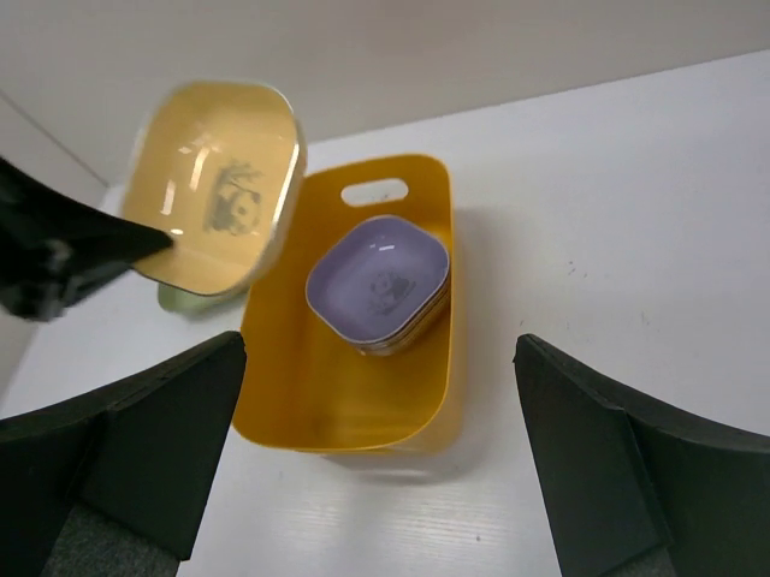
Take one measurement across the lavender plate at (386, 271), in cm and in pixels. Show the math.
True size ~ 14.4 cm
Opposite edges: (330, 326), (425, 232)
Size in the image = sqrt((425 - 330)**2 + (326 - 232)**2) = 134 px
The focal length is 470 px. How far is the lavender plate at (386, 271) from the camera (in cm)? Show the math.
Distance = focal length * true size / size in the image = 470 * 14.4 / 134 = 50.5 cm
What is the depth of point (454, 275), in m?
0.41
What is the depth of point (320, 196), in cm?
56.1
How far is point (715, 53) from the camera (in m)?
0.60
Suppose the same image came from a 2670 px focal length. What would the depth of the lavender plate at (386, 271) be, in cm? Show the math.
Distance = focal length * true size / size in the image = 2670 * 14.4 / 134 = 286.9 cm
